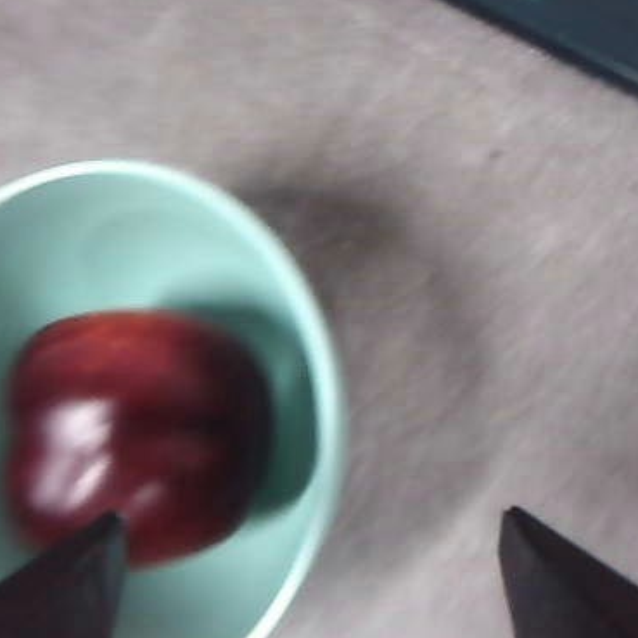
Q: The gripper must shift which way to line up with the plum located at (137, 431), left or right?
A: left
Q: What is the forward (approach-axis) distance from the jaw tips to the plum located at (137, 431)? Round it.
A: 5 centimeters
